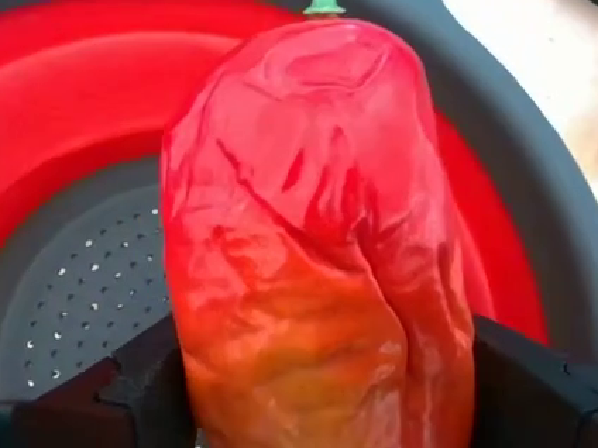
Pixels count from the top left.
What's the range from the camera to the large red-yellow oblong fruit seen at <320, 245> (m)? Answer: About 0.071 m.
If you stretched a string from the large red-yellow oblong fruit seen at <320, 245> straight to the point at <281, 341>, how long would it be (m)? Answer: About 0.016 m.
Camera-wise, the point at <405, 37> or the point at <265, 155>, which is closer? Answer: The point at <265, 155>.
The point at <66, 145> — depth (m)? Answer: About 0.138 m.
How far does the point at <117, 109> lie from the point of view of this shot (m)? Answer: About 0.138 m.
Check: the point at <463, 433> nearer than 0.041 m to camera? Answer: No.
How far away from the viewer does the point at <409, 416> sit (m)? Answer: About 0.074 m.
